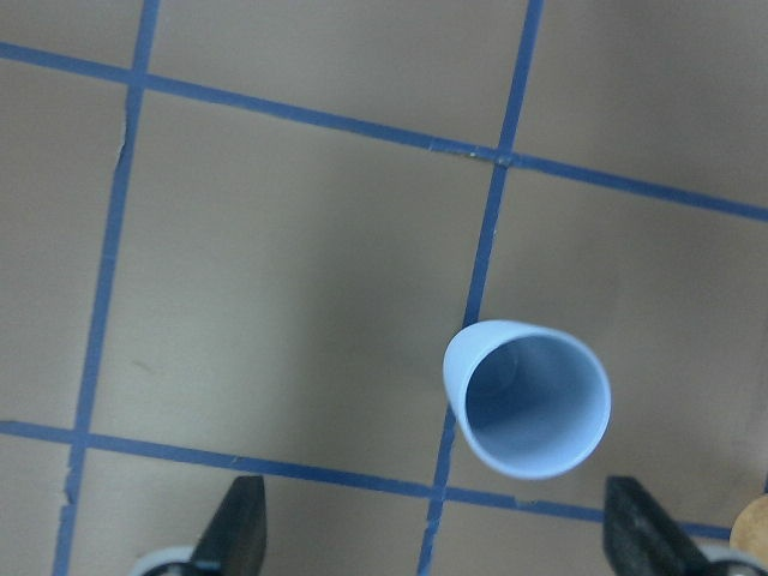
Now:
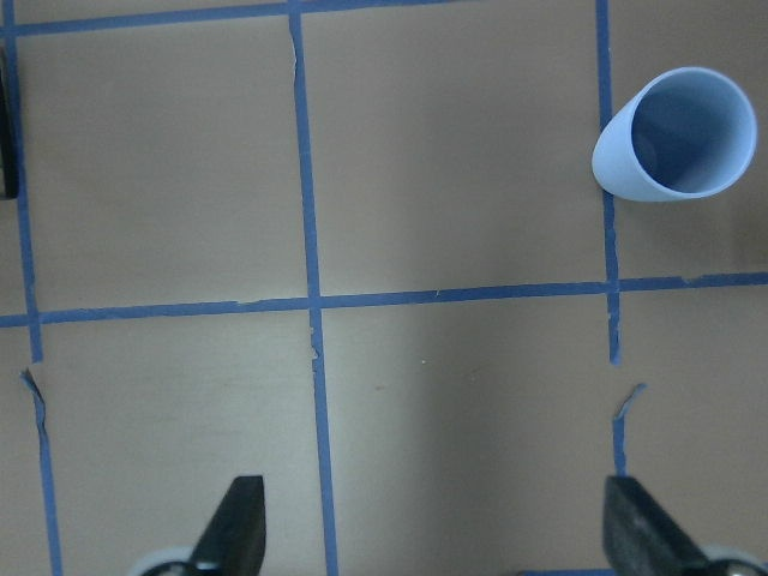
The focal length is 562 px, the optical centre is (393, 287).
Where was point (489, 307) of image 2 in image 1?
[292, 488]
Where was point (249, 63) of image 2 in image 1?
[63, 129]
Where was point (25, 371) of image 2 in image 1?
out of view
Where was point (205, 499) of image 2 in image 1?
out of view
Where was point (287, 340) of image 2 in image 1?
[35, 477]
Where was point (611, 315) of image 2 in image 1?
[429, 524]
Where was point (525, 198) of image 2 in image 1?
[363, 373]
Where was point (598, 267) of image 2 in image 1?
[427, 468]
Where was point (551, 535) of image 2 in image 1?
out of view
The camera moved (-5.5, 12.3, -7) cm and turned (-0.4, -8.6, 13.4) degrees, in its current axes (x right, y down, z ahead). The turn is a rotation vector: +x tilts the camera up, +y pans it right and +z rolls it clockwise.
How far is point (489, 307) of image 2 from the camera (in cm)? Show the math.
In image 1: (292, 488)
Lens distortion: small
With the camera's turn undone = (292, 488) rotated by (0.4, 8.6, -13.4) degrees = (425, 490)
Disparity in y = 490 - 307 = 183 px
Pixels from centre = 490 - 287 = 203 px
Depth = (focal length × move down - pixels from centre × move ahead) / disparity = (562 × 12.3 - 203 × (-7)) / 183 = (6912.6 - (-1421)) / 183 = 8333.6 / 183 = 45.5 cm
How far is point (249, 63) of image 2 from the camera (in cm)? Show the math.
In image 1: (63, 129)
Lens distortion: small
With the camera's turn undone = (63, 129) rotated by (0.4, 8.6, -13.4) degrees = (142, 202)
Disparity in y = 202 - 63 = 139 px
Pixels from centre = 202 - 287 = -85 px
Depth = (focal length × move down - pixels from centre × move ahead) / disparity = (562 × 12.3 - (-85) × (-7)) / 139 = (6912.6 - 595) / 139 = 6317.6 / 139 = 45.5 cm
